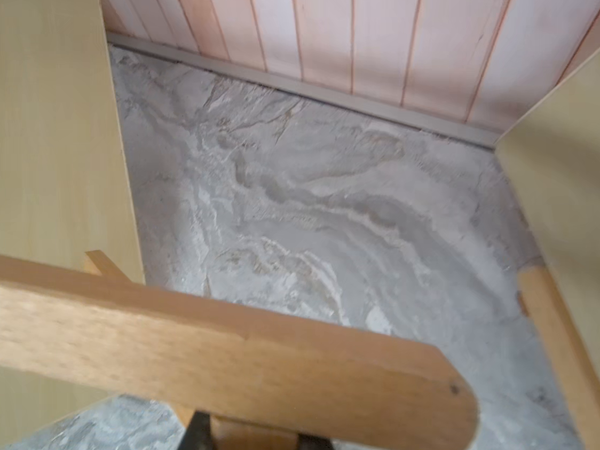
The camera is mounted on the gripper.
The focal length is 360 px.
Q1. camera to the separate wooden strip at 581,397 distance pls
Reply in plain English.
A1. From the viewpoint of this photo, the separate wooden strip at 581,397 is 11.1 in away.

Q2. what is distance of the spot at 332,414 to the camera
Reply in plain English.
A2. The camera is separated from the spot at 332,414 by 2.9 in.

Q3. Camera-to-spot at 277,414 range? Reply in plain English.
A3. The camera is separated from the spot at 277,414 by 2.8 in.

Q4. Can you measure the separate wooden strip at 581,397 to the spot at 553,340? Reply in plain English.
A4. The Euclidean distance from the separate wooden strip at 581,397 to the spot at 553,340 measures 1.4 in.

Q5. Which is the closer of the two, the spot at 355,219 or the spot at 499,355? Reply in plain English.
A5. Depth-wise, of the spot at 355,219 and the spot at 499,355, the nearer is the spot at 499,355.

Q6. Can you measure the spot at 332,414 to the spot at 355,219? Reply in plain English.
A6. The estimated distance from the spot at 355,219 to the spot at 332,414 is 13.8 in.

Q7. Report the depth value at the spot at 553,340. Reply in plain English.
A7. The camera sees the spot at 553,340 at a depth of 11.8 in.

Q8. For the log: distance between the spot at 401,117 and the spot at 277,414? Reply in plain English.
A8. The straight-line distance between the spot at 401,117 and the spot at 277,414 is 17.3 in.

